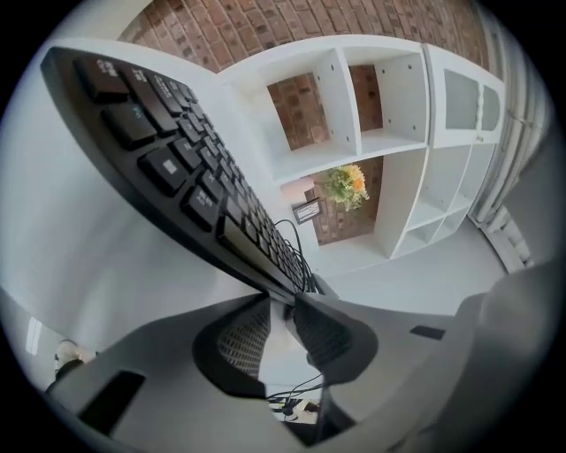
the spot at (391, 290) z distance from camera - 60.2 centimetres
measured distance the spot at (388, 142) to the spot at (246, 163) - 39.5 centimetres
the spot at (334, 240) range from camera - 103.2 centimetres
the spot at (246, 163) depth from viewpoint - 22.6 centimetres
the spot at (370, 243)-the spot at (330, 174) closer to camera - the spot at (330, 174)
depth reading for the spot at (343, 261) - 80.4 centimetres
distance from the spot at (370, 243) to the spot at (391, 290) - 32.6 centimetres
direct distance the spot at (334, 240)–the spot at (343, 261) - 25.6 centimetres
